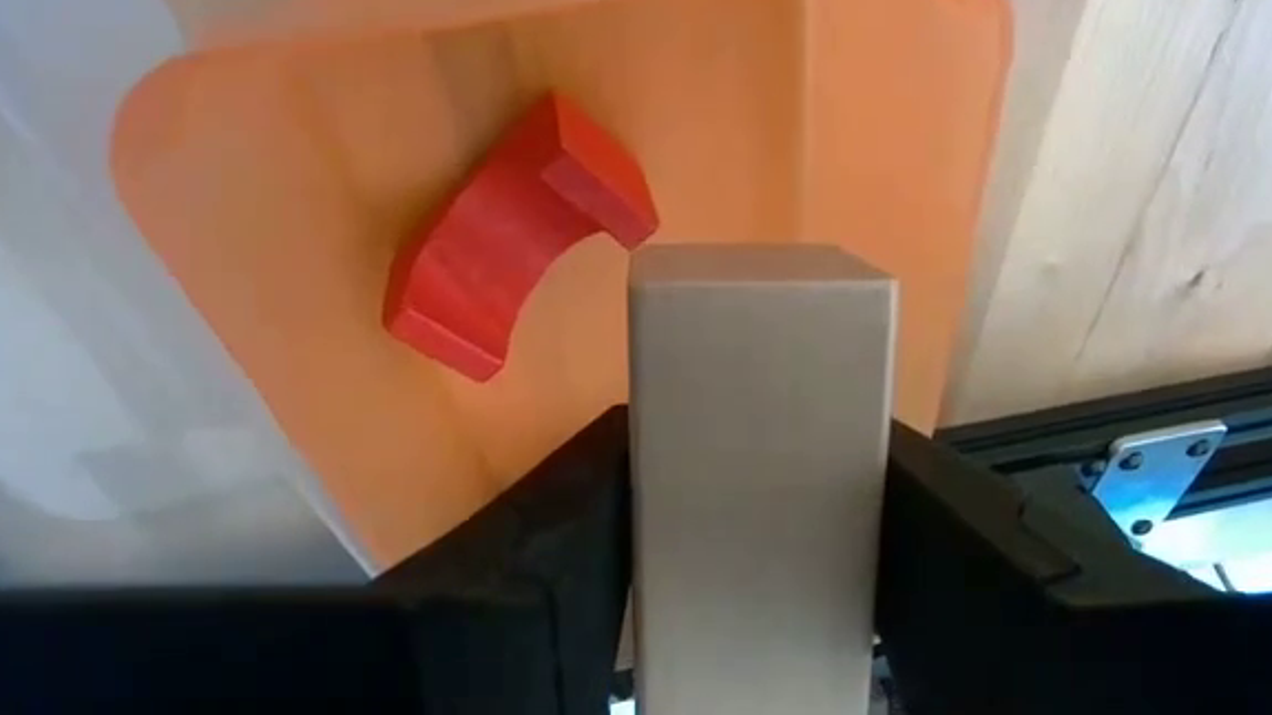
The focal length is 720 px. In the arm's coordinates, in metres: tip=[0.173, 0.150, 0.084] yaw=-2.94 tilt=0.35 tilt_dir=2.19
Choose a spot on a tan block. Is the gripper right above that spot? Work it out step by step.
Tan block: at (762, 361)
Spot straight below the gripper: (750, 439)
Offset right in the picture ≈ -0.003 m
Offset up in the picture ≈ 0.029 m
Picture right, in the arm's axes = (cos(yaw), sin(yaw)) = (cos(-2.94), sin(-2.94)) = (-0.980, -0.200)
Picture up, in the arm's axes = (-sin(yaw), cos(yaw)) = (0.200, -0.980)
Move = offset right × picture right + offset up × picture up = -0.003 × (-0.980, -0.200) + 0.029 × (0.200, -0.980) = (0.009, -0.028) m
Target = tip + move = (0.173, 0.150) + (0.009, -0.028) = (0.182, 0.122) m
Length of the move = √(0.009² + (-0.028)²) = 0.029 m
Lined up (within 0.02 m)? 0.029 ≥ 0.02, so no
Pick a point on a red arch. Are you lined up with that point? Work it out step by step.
Red arch: at (516, 229)
Spot straight below the gripper: (750, 439)
Offset right in the picture ≈ -0.039 m
Offset up in the picture ≈ -0.006 m (measured in the arm's xy plane; from this camera angle, the point appears above the landing spot)
Picture right, in the arm's axes = (cos(yaw), sin(yaw)) = (cos(-2.94), sin(-2.94)) = (-0.980, -0.200)
Picture up, in the arm's axes = (-sin(yaw), cos(yaw)) = (0.200, -0.980)
Move = offset right × picture right + offset up × picture up = -0.039 × (-0.980, -0.200) + (-0.006) × (0.200, -0.980) = (0.037, 0.014) m
Target = tip + move = (0.173, 0.150) + (0.037, 0.014) = (0.210, 0.164) m
Length of the move = √(0.037² + 0.014²) = 0.040 m
Lined up (within 0.02 m)? 0.040 ≥ 0.02, so no
